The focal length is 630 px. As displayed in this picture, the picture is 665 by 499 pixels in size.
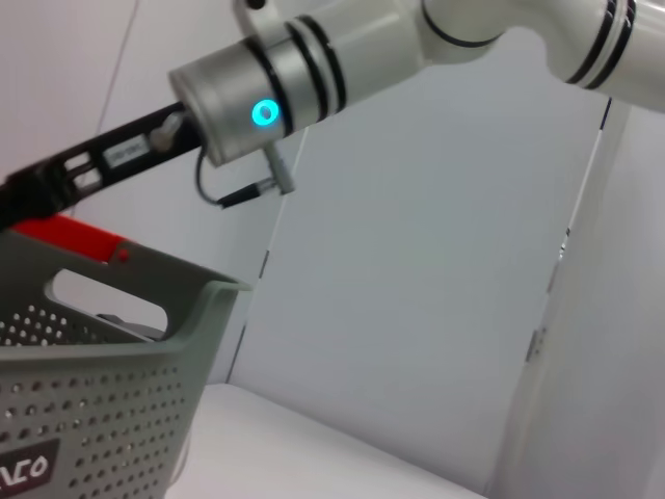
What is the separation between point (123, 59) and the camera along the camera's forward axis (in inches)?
24.43

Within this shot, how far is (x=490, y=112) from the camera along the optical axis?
885mm

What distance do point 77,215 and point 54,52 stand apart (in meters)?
0.152

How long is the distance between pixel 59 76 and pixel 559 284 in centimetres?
63.8

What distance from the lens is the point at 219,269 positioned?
870 millimetres

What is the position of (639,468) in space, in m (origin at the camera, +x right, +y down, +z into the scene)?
(0.390, 0.268, 0.796)

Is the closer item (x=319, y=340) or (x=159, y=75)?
(x=159, y=75)

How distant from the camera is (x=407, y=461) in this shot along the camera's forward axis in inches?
34.37

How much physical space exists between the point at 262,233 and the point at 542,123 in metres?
0.426

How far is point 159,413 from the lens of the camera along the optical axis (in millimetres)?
357

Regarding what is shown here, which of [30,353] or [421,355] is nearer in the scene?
[30,353]

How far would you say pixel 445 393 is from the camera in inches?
34.15

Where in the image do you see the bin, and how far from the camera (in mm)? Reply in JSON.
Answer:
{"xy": [105, 364], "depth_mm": 296}

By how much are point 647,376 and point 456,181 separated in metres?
0.349

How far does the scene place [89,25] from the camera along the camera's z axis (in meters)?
0.573

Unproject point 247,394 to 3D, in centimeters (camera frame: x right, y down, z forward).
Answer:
(-11.6, 20.8, 93.6)

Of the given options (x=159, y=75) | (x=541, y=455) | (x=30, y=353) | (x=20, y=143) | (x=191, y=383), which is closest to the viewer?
(x=30, y=353)

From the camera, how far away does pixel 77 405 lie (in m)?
0.288
